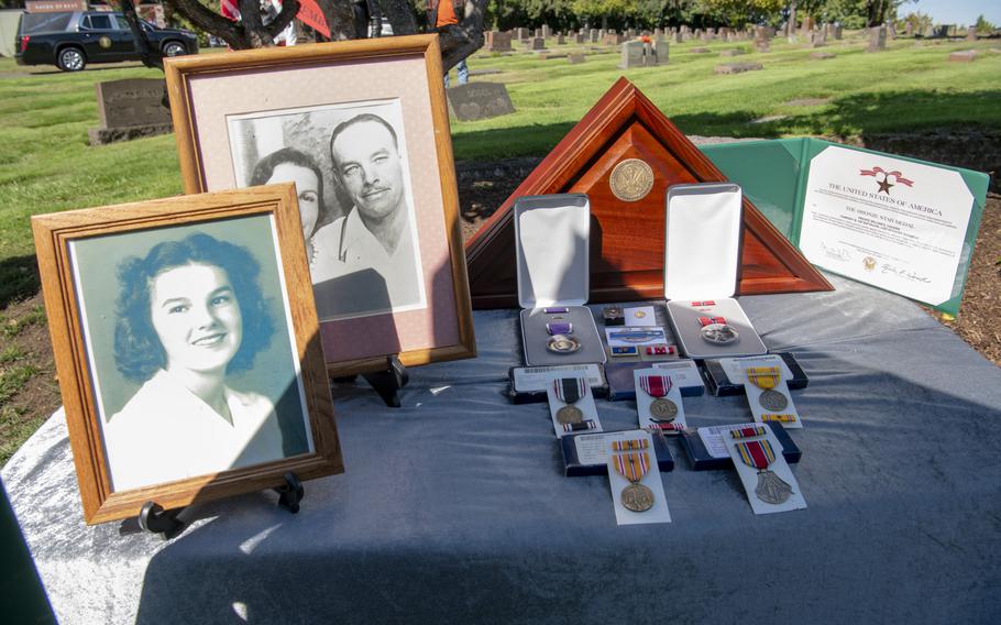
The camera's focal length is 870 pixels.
Question: Measure how much further back the triangular wooden flag case at x=627, y=220 is relative to the framed black and white photograph at x=343, y=184.
Answer: I'd say 0.354m.

Question: Could you estimate how far the open medal presentation case at x=706, y=271 is from the camera?
Answer: Around 1.434m.

Question: Say the depth of the green certificate folder at x=867, y=212.
Answer: The depth is 1.539m.

Question: depth of the bronze service medal at x=761, y=463
Answer: About 1.042m from the camera.

